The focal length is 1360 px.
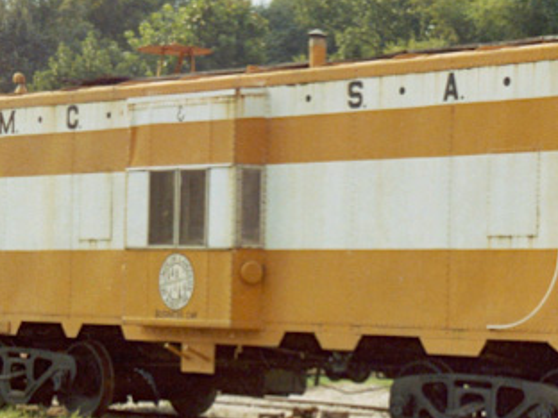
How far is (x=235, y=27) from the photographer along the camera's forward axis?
53665 mm

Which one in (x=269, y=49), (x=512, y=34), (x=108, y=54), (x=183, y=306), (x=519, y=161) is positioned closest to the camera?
(x=519, y=161)

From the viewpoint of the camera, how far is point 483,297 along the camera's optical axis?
12317 millimetres

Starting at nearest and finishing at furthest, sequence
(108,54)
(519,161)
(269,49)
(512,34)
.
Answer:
(519,161) → (512,34) → (108,54) → (269,49)

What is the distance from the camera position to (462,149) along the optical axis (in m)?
12.6

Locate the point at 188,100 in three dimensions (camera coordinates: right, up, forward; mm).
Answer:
(-953, 1145, 14557)

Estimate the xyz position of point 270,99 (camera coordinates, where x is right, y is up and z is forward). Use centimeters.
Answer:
(-8, 114, 1425)

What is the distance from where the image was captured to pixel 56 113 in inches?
647

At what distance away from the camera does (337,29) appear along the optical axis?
64308mm

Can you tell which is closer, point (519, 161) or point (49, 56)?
point (519, 161)

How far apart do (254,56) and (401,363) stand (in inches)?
1645

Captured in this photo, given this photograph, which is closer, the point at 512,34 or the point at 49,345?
the point at 49,345

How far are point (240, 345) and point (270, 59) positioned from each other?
158 feet

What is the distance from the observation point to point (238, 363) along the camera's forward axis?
14.9 metres

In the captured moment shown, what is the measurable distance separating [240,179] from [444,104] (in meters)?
2.43

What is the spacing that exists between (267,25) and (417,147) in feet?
141

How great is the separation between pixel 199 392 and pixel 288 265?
3421mm

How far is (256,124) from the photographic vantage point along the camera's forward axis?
46.4ft

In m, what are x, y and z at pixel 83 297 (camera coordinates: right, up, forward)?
(-2.23, -1.01, 15.75)

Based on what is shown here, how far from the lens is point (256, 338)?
555 inches

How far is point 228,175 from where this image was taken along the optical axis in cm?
1410

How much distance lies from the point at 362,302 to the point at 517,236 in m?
1.83

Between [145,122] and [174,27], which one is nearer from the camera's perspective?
[145,122]
